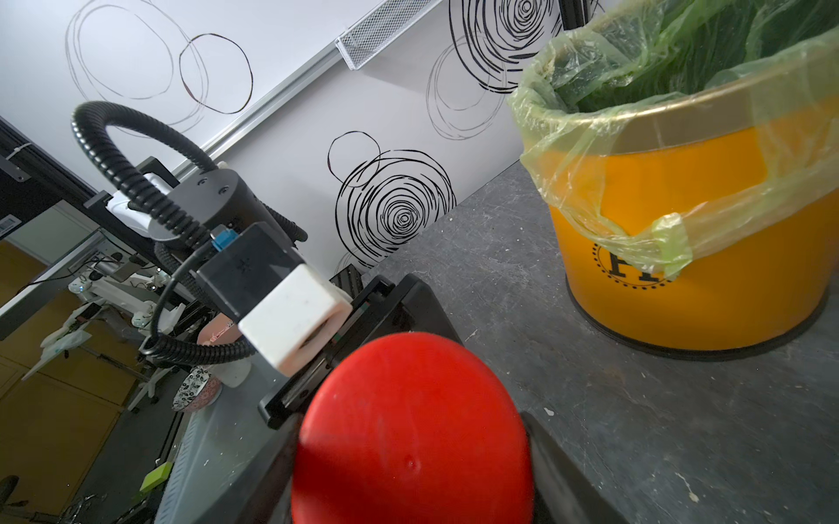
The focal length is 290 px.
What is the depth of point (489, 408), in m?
0.077
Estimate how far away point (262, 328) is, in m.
0.109
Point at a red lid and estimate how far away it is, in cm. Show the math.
Position in the image: (412, 450)
Edge pixels: (301, 428), (524, 428)
Apparent size = 524 - 301 = 223 px
Real size ≈ 5.8 cm
Depth = focal length × real size / apparent size = 290 × 5.8 / 223 = 7.5 cm
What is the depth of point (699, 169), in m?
0.180
